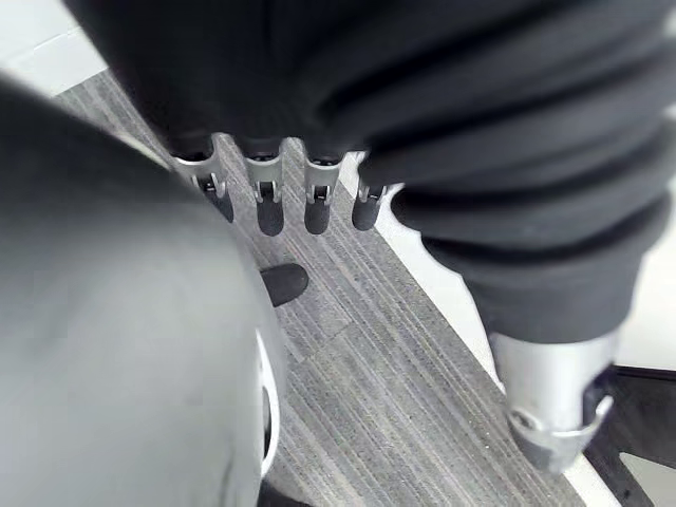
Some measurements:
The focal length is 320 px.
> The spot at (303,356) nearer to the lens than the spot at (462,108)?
No.
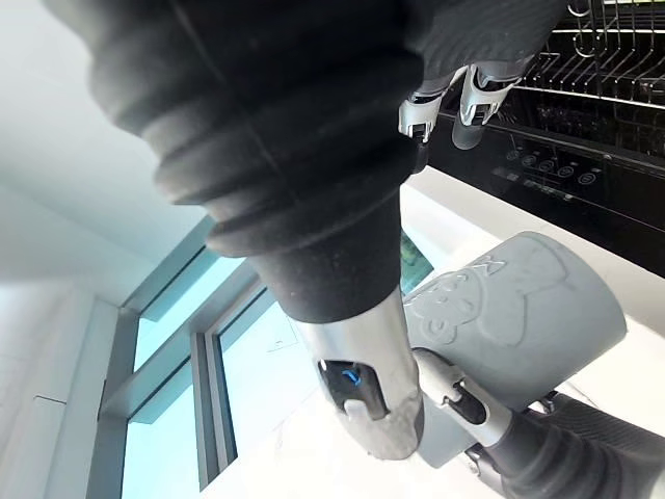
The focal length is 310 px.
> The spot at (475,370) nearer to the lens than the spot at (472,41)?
No.
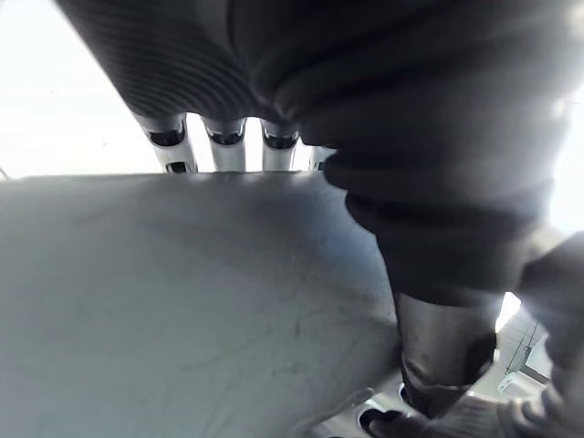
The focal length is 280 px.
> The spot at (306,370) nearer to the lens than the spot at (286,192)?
Yes.
